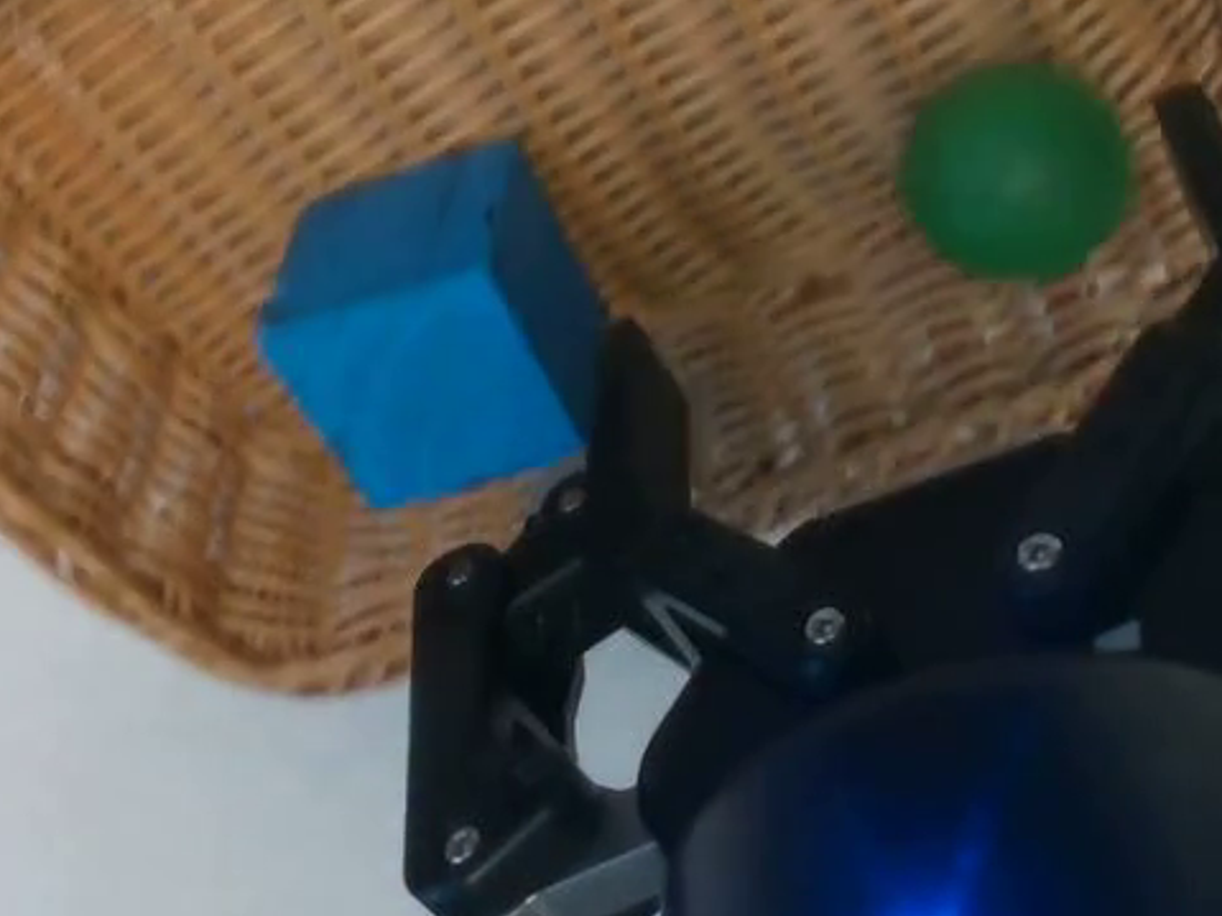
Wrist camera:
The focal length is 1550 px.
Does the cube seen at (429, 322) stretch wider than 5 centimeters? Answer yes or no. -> Yes
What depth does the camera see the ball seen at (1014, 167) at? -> 29.3 centimeters
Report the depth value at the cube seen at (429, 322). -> 29.1 centimeters
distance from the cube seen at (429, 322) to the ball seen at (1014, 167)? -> 11.4 centimeters
